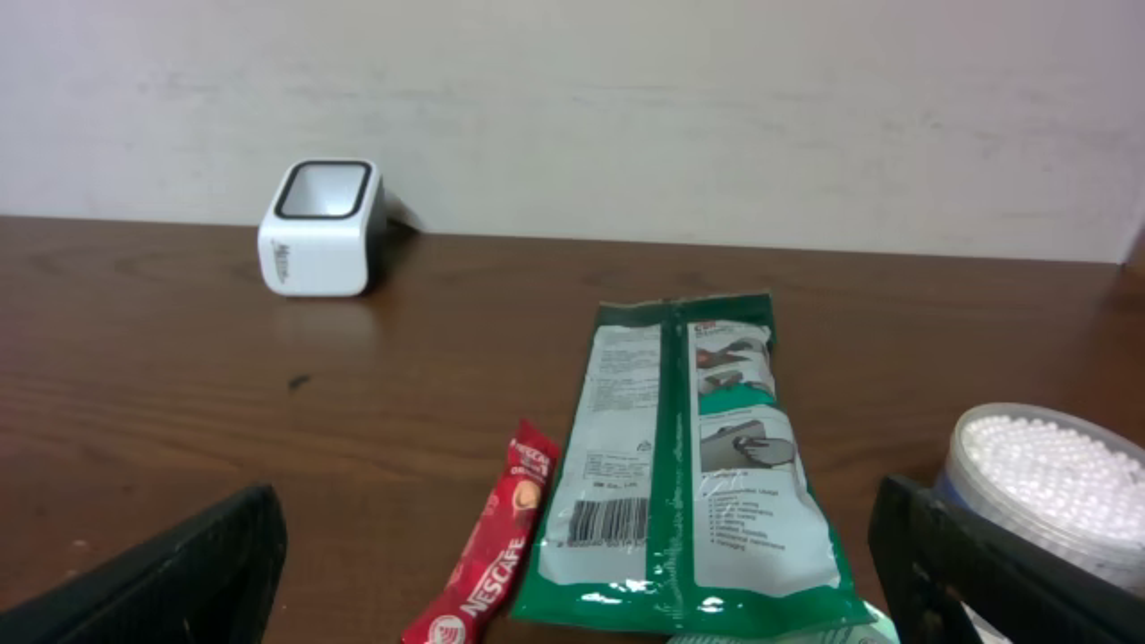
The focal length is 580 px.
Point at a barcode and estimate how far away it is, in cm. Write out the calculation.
Location: (610, 521)
Opposite edges: (570, 523), (646, 521)
Size in pixels = √((646 - 570)² + (523 - 521)²) = 76 px
Actual size ≈ 3.5 cm
Depth = focal length × actual size / size in pixels = 580 × 3.5 / 76 = 26.7 cm
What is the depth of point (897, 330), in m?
0.481
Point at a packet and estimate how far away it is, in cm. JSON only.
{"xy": [686, 546], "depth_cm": 25.0}
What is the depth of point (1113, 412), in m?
0.394
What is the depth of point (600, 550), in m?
0.256
